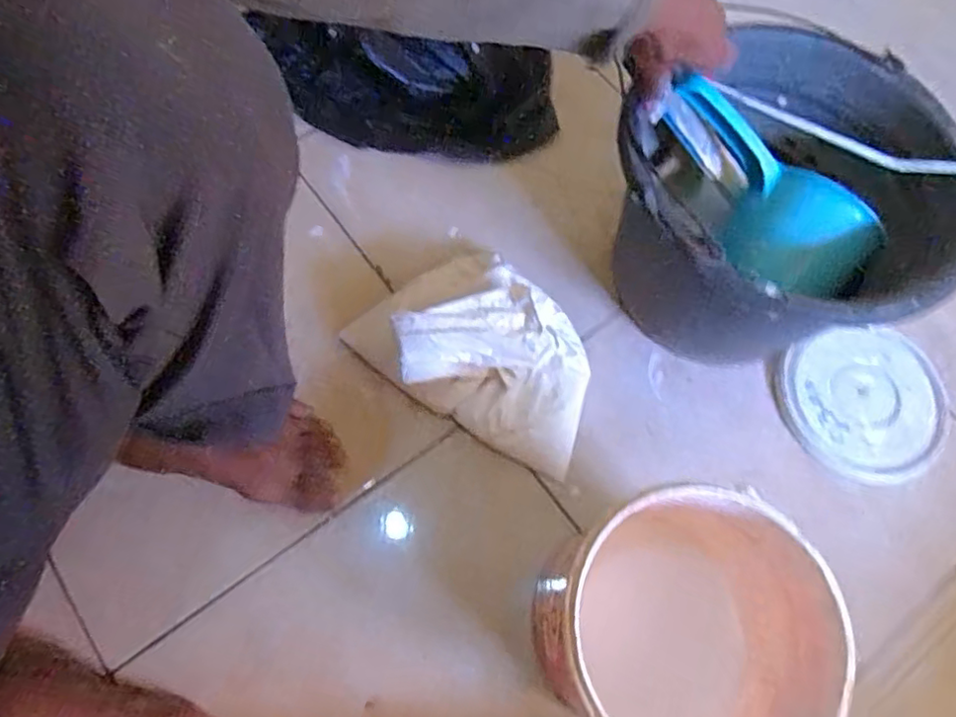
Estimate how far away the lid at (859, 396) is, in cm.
64.1
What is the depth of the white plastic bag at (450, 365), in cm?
60.5
